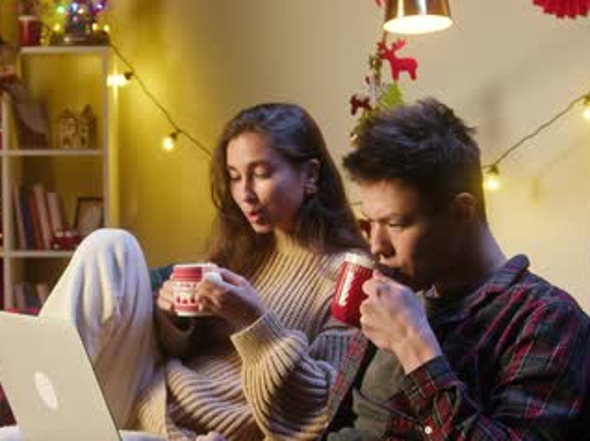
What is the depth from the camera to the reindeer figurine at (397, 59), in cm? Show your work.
Opposite edges: (391, 41), (412, 80)
True span parallel to the image plane ≈ 12.4 cm
Span in the image = √((412 - 391)² + (80 - 41)²) = 44 px
Focal length ≈ 1320 px
Distance from the camera = focal length · true span / span in the image = 1320 · 12.4 / 44 = 372.0 cm
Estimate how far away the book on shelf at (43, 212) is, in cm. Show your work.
Opposite edges: (38, 184), (49, 248)
True span parallel to the image plane ≈ 21.2 cm
Span in the image = √((49 - 38)² + (248 - 184)²) = 65 px
Distance from the camera = focal length · true span / span in the image = 1320 · 21.2 / 65 = 430.5 cm
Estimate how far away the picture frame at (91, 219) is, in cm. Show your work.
Opposite edges: (85, 196), (84, 236)
True span parallel to the image plane ≈ 13.1 cm
Span in the image = √((85 - 84)² + (236 - 196)²) = 40 px
Distance from the camera = focal length · true span / span in the image = 1320 · 13.1 / 40 = 432.3 cm
